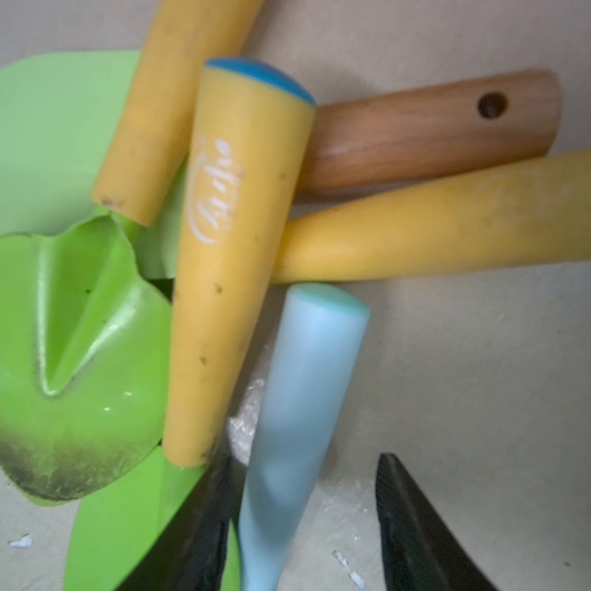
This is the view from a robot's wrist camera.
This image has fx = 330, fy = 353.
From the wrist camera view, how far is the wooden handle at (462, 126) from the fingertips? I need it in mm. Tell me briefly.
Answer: 97 mm in a straight line.
